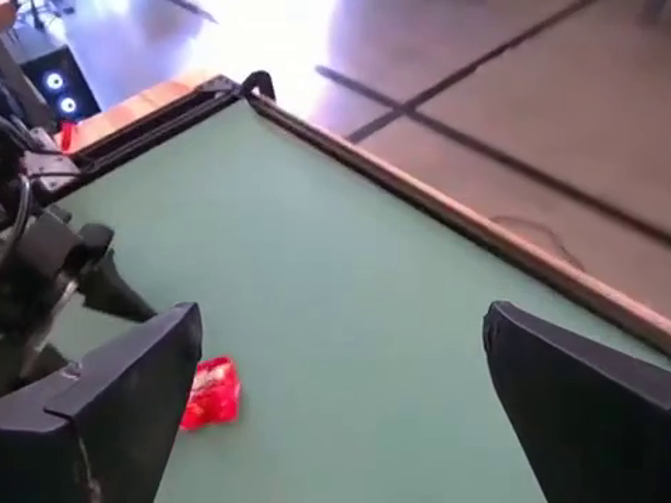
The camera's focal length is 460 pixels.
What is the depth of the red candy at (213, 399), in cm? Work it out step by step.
Real size ≈ 6.4 cm
Edge pixels: (207, 425), (224, 356)
Apparent size = √((224 - 207)² + (425 - 356)²) = 71 px
Depth = focal length × real size / apparent size = 460 × 6.4 / 71 = 41.5 cm
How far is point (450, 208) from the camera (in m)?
0.550
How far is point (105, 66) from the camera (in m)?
3.136
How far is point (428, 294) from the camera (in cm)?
48.4
